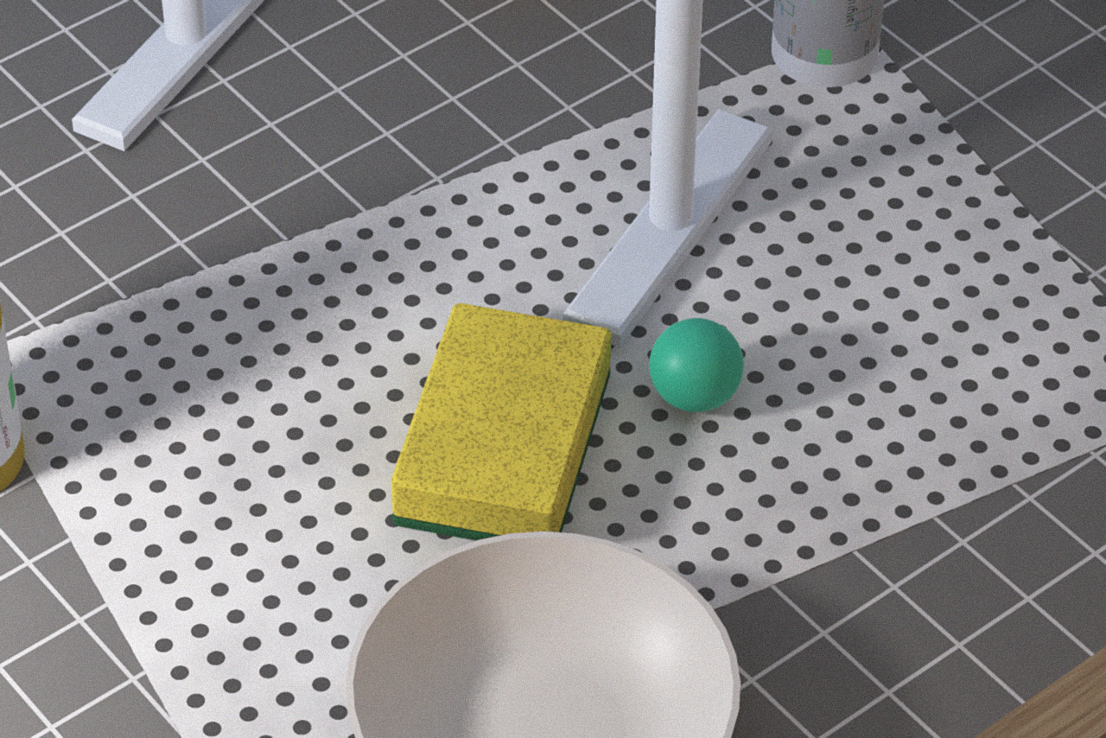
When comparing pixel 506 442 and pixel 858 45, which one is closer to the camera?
pixel 506 442

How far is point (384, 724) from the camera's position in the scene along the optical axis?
4.518ft

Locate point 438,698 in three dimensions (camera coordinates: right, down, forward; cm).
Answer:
(-4.8, 13.9, 140.5)

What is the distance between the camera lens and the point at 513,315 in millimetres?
1524

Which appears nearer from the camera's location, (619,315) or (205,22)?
(619,315)

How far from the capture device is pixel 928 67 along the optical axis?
66.38 inches

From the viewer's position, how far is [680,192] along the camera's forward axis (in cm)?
157.0

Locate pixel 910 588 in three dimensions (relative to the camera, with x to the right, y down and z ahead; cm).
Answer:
(15.6, 9.5, 145.5)

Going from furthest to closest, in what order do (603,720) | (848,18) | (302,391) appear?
(848,18), (302,391), (603,720)

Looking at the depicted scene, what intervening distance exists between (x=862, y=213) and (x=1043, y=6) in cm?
18.4

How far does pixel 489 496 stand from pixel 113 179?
29.8 cm

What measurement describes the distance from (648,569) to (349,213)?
0.291 meters

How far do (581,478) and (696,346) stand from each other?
3.07 inches

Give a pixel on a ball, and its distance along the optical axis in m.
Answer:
[696,365], 1.493 m

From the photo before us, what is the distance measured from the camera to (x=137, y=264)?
5.213 feet

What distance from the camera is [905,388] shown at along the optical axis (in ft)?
5.035

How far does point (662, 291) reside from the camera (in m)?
1.577

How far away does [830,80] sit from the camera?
1.672m
